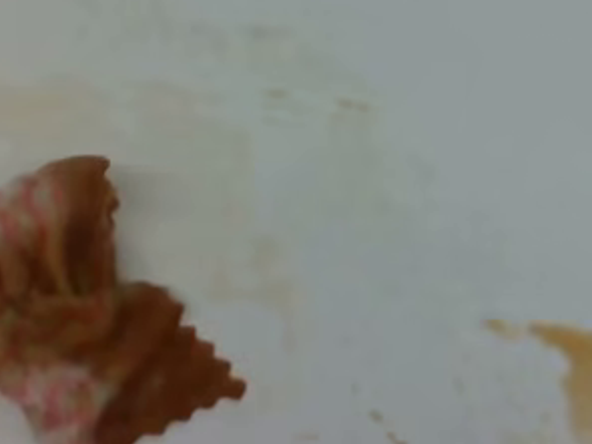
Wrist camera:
Which one is closer up, the rag near (77, 314) or the point at (255, 93)?
rag near (77, 314)
What's the z-distance of the small blotch near (590, 382) from the camera? Report lengths in cm.
49
Give me the direct distance from the point at (302, 75) to the rag near (77, 314). Report lengths in cm.
19
